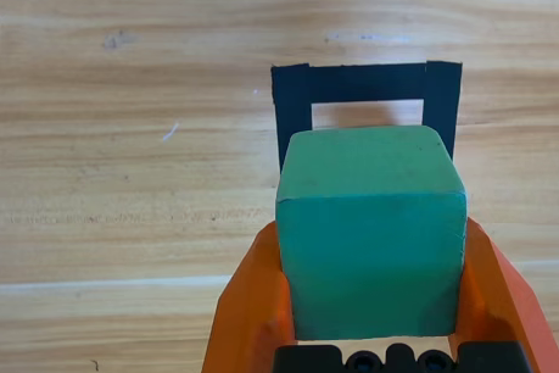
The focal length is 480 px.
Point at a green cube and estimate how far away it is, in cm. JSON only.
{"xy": [372, 206], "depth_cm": 10.6}
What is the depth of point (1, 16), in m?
0.234
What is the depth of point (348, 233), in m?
0.109
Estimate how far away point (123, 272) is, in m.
0.302
